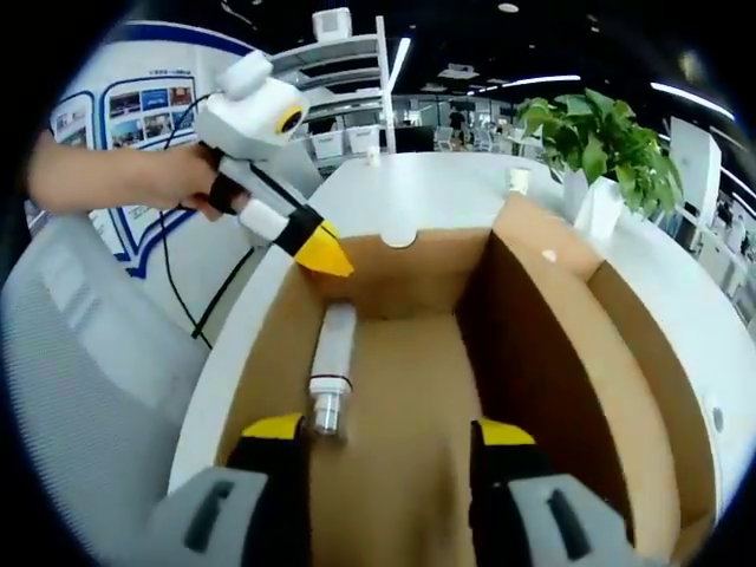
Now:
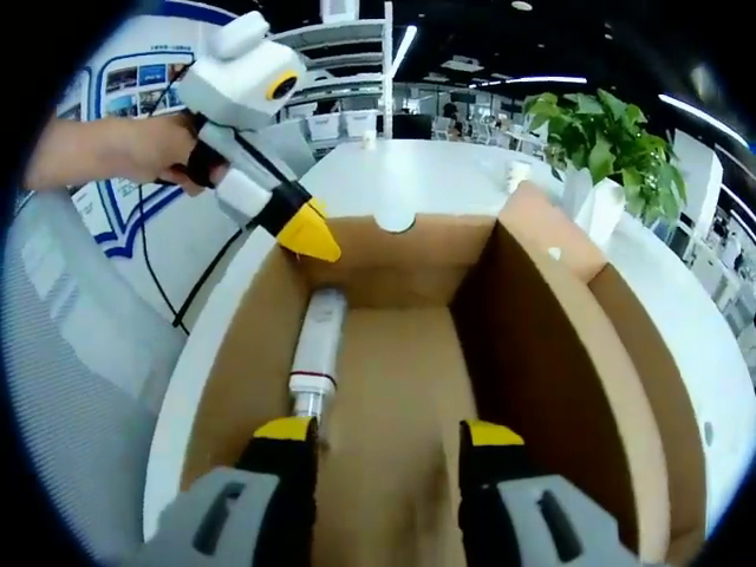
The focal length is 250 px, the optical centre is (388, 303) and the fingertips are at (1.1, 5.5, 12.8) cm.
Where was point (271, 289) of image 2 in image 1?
[291, 303]
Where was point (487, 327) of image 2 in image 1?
[489, 330]
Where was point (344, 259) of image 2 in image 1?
[355, 274]
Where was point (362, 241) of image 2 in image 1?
[370, 257]
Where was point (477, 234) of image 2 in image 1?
[474, 245]
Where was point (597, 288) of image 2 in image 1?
[595, 285]
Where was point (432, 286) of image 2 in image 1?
[437, 294]
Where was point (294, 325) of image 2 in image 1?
[313, 334]
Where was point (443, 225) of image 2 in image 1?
[442, 238]
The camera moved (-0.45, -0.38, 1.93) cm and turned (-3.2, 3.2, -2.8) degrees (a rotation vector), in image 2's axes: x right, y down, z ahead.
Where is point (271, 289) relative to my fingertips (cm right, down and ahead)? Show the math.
Match in image 1: (291, 303)
Lens distortion: small
Corrected for the turn = (291, 303) rotated by (3.2, -3.2, 2.8) degrees = (275, 284)
Disparity in y = 284 - 289 = -5 px, too small to triangulate
Depth ≈ 14.0 cm
Right of the camera ≈ -7.2 cm
Down from the camera ≈ -0.8 cm
From the fingertips = (right, down, depth) - fingertips = (-7.2, -0.8, 14.0) - (1.1, 5.5, 12.8) = (-8.3, -6.3, 1.2) cm
Would the fingertips close on that exact spot? no
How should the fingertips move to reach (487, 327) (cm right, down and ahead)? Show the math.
Match in image 1: (489, 330)
Lens distortion: small
Corrected for the turn = (489, 330) rotated by (3.2, -3.2, 2.8) degrees = (472, 320)
Disparity in x = 472 - 487 = -15 px
Pixels from centre = 472 - 388 = 84 px
Depth = (focal length × move right - pixels from centre × move ahead) / disparity = (250 × (-0.45) - 84 × 1.93) / (-15) = (-112.5 - 162.12) / (-15) = -274.62 / (-15) = 18.3 cm
Right of the camera ≈ 7.7 cm
Down from the camera ≈ 1.9 cm
From the fingertips = (right, down, depth) - fingertips = (7.7, 1.9, 18.3) - (1.1, 5.5, 12.8) = (6.6, -3.6, 5.5) cm
Would the fingertips close on that exact spot? no
